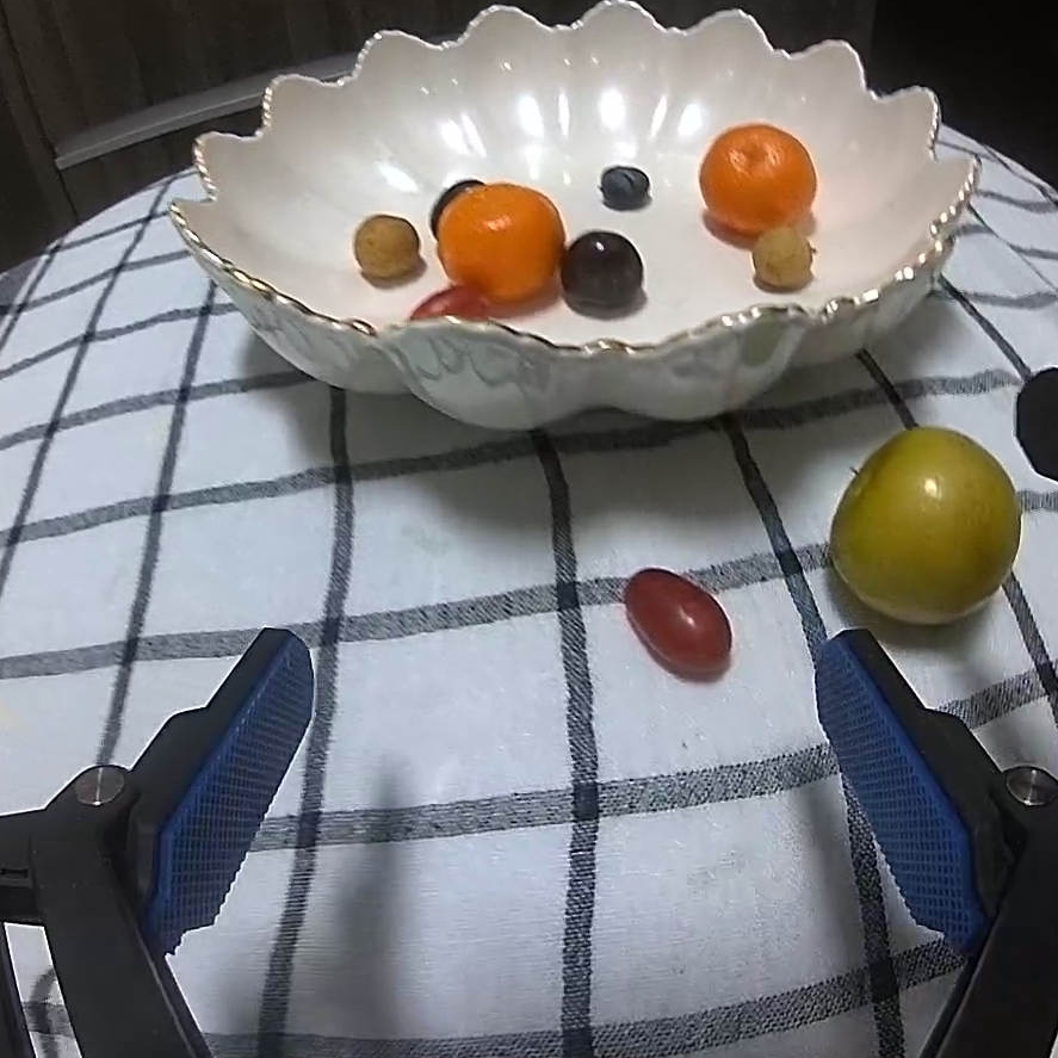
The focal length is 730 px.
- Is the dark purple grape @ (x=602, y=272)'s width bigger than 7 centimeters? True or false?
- false
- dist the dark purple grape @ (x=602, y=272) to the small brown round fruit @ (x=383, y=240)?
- Looks like 8.2 centimeters.
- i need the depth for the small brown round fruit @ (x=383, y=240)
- Around 25.5 centimeters.
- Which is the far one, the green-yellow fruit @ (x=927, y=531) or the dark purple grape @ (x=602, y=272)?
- the dark purple grape
